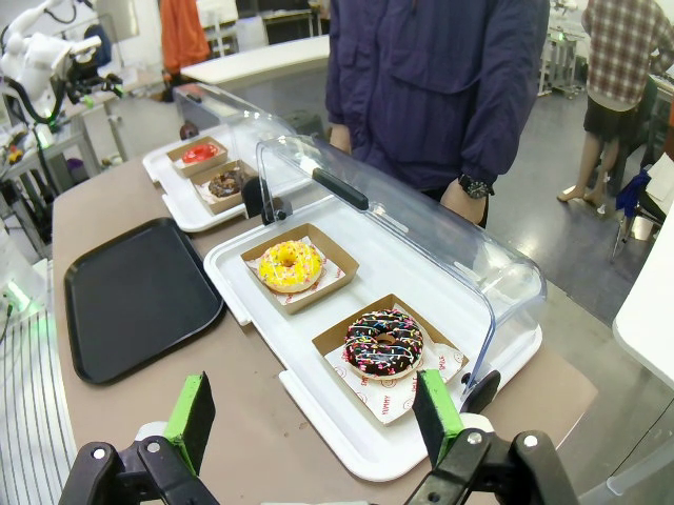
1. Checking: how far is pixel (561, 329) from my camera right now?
140 centimeters
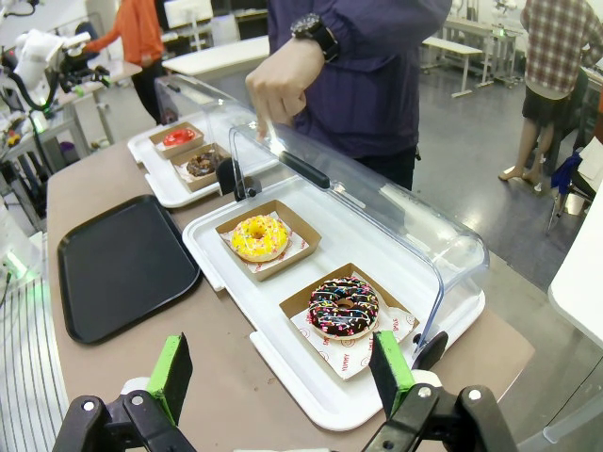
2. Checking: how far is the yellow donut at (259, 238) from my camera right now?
57 centimeters
